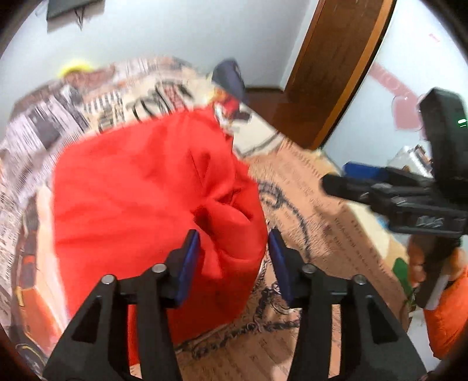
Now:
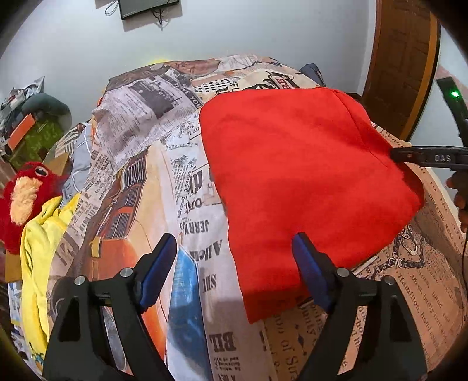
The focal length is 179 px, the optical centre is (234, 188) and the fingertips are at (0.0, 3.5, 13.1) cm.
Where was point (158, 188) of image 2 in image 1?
[49, 236]
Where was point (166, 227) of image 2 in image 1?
[57, 277]
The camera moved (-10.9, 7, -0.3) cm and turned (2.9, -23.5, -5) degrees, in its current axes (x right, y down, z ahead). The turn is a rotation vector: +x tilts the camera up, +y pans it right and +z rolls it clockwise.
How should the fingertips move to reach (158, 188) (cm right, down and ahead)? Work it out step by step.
Match in image 1: (49, 236)
Lens distortion: too large to triangulate
Estimated depth ≈ 28.7 cm
Right of the camera ≈ -12.8 cm
Down from the camera ≈ 0.0 cm
Offset = (right, down, depth) - fingertips = (-12.8, 0.0, 28.7) - (0.0, 3.5, 13.1) = (-12.8, -3.5, 15.6) cm
If I closed now, would that point be between the fingertips? no
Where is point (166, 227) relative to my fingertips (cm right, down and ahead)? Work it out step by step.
Match in image 1: (57, 277)
Lens distortion: too large to triangulate
Estimated depth ≈ 23.8 cm
Right of the camera ≈ -9.6 cm
Down from the camera ≈ 5.4 cm
Offset = (right, down, depth) - fingertips = (-9.6, 5.4, 23.8) - (0.0, 3.5, 13.1) = (-9.6, 1.9, 10.7) cm
If I closed now, would that point be between the fingertips? no
